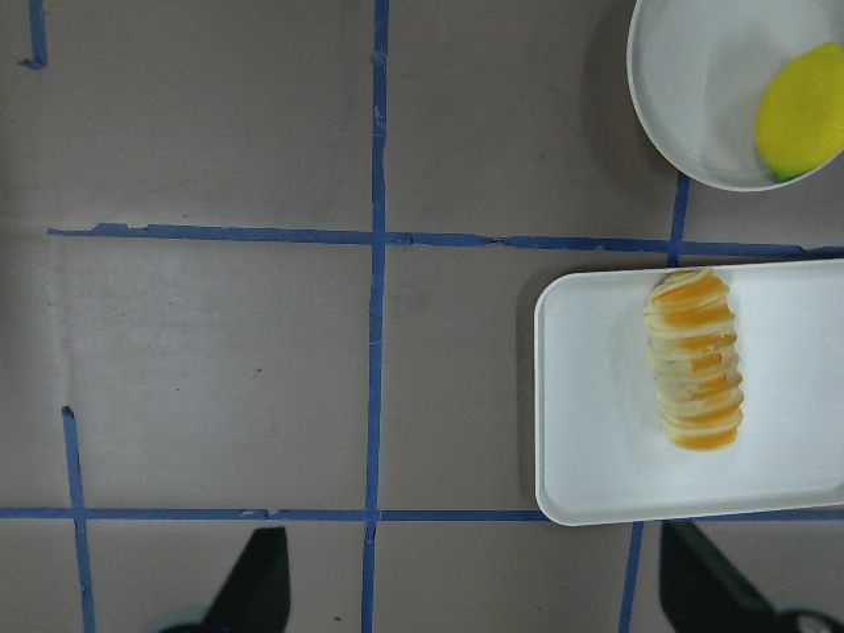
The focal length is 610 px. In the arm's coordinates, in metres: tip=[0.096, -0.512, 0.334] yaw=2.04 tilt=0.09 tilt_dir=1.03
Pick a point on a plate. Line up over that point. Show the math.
Plate: at (608, 464)
Where the gripper would land: (421, 319)
Error right in the image ≈ 0.161 m
Error up in the image ≈ -0.133 m
Image right, in the arm's axes = (cos(yaw), sin(yaw)) = (cos(2.04), sin(2.04)) = (-0.452, 0.892)
Image up, in the arm's axes = (-sin(yaw), cos(yaw)) = (-0.892, -0.452)
Move = error right × image right + error up × image up = 0.161 × (-0.452, 0.892) + (-0.133) × (-0.892, -0.452) = (0.046, 0.204) m
Goal = tip + move = (0.096, -0.512) + (0.046, 0.204) = (0.142, -0.308) m
Length of the move = √(0.046² + 0.204²) = 0.209 m
Already lined up (within 0.02 m)? 0.209 ≥ 0.02, so no
